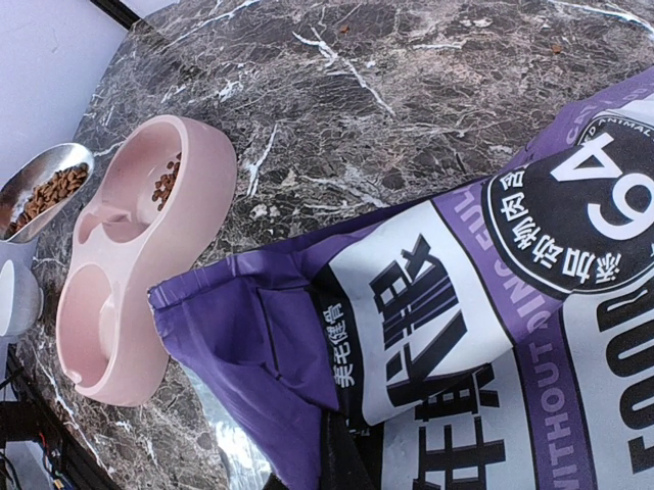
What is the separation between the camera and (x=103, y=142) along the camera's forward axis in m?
0.448

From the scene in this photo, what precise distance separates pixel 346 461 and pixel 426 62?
284 millimetres

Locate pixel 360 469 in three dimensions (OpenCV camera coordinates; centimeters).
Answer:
(0.8, 4.5, 6.0)

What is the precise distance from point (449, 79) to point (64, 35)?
2.313 ft

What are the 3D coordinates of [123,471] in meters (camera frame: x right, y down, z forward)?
(-0.211, 0.244, 0.285)

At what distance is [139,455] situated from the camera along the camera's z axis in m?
0.279

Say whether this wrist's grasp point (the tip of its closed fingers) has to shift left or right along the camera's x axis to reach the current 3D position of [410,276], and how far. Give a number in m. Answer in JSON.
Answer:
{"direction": "right", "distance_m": 0.030}

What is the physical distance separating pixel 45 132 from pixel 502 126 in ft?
2.312

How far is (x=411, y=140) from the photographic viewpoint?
0.793ft

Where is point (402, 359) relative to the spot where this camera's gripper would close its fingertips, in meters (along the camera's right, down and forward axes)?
(0.027, -0.016, 0.012)

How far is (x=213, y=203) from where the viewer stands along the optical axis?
28.5cm

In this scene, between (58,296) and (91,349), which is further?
(58,296)

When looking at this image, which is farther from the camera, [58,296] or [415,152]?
[58,296]

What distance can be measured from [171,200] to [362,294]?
7.82 inches

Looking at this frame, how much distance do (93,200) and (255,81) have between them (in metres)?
0.213

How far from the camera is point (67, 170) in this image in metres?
0.218

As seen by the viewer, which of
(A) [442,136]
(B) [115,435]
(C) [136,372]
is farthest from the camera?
(B) [115,435]

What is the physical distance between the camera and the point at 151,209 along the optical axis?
0.332 metres

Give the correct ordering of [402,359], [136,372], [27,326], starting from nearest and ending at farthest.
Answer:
[402,359] → [136,372] → [27,326]

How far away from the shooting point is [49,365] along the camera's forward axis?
38.8 centimetres

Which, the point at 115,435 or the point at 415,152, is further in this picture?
the point at 115,435

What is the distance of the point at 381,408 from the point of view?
10.3cm

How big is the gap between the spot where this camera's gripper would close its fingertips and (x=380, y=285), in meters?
0.050

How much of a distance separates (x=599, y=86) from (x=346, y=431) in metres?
0.284

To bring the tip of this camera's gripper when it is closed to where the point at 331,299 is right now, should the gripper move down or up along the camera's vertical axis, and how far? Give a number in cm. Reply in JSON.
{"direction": "up", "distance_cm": 3.2}

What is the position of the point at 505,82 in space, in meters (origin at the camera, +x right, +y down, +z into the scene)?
(0.142, -0.124, 0.220)

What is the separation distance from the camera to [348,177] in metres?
0.256
